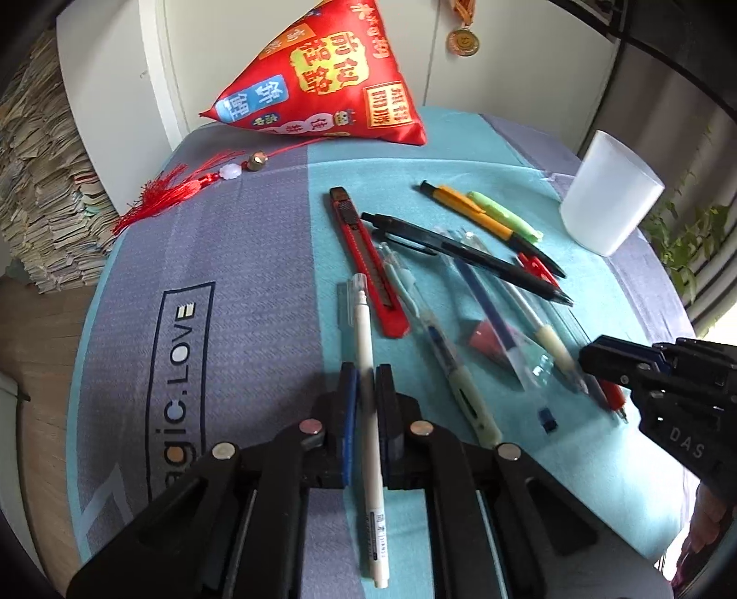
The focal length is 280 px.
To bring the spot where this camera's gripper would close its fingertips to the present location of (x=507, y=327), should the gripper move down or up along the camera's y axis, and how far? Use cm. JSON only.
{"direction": "up", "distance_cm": 2.1}

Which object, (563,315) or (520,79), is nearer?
(563,315)

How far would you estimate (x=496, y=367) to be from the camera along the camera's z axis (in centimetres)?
13.5

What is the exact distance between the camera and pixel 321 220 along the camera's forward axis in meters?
0.183

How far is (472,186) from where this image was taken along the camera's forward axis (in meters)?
0.220

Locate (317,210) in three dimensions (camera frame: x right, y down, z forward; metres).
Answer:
(-0.037, -0.063, 0.189)

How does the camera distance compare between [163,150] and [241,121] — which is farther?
[163,150]

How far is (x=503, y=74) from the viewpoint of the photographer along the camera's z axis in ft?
1.395

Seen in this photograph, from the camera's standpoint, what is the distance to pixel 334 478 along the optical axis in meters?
0.062

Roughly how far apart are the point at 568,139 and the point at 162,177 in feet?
3.067

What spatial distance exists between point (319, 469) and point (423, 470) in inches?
1.08

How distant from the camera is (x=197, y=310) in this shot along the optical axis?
14.0cm

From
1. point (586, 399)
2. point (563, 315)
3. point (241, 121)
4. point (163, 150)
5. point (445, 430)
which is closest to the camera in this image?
point (445, 430)

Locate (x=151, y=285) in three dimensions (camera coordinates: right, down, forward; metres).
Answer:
(-0.143, -0.010, 0.145)

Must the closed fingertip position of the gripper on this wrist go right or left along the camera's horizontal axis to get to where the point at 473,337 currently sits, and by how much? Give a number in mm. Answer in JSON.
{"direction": "right", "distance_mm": 54}

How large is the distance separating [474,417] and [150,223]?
266 millimetres

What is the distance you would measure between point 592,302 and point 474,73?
0.559 metres

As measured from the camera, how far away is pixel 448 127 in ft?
0.960

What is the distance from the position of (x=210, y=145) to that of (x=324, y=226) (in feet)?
0.679

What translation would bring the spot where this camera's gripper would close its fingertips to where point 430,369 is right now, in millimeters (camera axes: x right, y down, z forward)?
(30, -1, 3)

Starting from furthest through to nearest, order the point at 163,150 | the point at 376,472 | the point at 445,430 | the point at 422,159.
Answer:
the point at 163,150 > the point at 422,159 > the point at 376,472 > the point at 445,430

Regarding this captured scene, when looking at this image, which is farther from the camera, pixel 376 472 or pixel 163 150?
pixel 163 150

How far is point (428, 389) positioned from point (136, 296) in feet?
0.617

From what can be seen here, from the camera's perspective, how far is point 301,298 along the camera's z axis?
150 millimetres

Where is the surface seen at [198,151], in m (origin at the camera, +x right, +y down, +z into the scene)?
(-0.191, -0.166, 0.240)

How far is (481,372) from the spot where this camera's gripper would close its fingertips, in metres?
0.057

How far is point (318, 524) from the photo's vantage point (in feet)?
0.294
